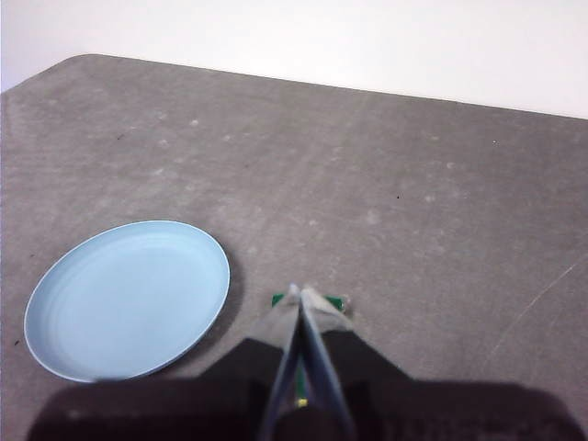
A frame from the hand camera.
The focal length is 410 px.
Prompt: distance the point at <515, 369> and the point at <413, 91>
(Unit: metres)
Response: Approximately 0.536 m.

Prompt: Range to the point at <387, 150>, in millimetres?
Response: 639 mm from the camera.

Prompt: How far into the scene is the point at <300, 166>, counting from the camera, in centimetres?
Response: The camera is 61.6 cm from the point at <300, 166>.

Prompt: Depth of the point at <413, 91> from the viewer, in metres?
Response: 0.762 m, roughly.

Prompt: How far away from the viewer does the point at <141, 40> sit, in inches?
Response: Approximately 35.8 in.

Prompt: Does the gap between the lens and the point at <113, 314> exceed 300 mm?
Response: yes

